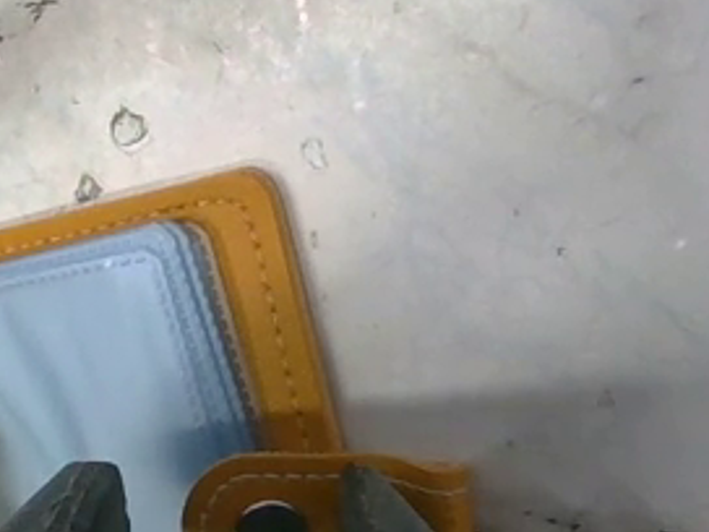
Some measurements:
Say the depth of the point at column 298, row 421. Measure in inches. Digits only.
6.0
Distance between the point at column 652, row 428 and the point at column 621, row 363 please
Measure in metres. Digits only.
0.009
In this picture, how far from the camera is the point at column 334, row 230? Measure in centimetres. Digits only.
14.7
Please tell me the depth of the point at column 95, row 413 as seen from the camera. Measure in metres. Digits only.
0.162
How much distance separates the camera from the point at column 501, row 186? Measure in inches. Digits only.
5.4
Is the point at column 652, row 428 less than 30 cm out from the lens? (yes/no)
yes
